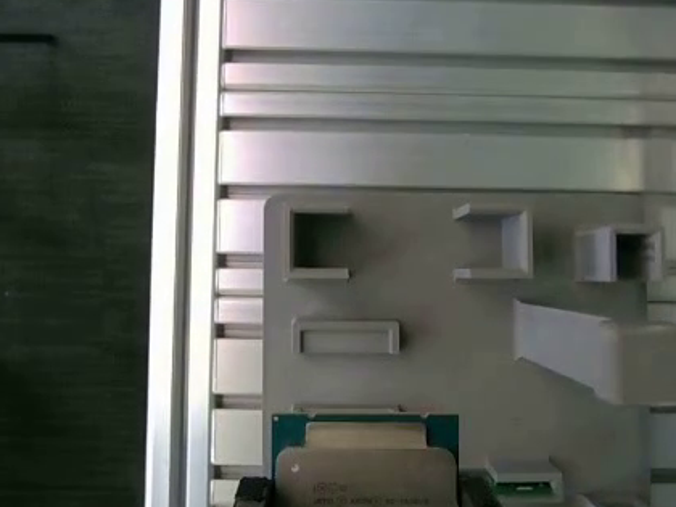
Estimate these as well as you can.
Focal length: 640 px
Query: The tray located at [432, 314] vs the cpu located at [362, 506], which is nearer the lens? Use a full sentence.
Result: Weighing the tray located at [432, 314] against the cpu located at [362, 506] for camera distance, the nearer is the cpu.
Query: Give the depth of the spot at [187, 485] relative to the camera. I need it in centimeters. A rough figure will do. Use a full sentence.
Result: The distance between the lens and the spot at [187, 485] is 37cm.
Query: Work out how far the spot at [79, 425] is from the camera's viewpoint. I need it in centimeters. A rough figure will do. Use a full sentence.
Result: The range from the camera to the spot at [79, 425] is 119cm.
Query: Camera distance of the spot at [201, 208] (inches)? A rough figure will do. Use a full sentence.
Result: In camera coordinates, the spot at [201, 208] has a depth of 14in.
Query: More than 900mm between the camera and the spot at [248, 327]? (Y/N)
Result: N.
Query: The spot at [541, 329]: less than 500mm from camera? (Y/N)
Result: Y.
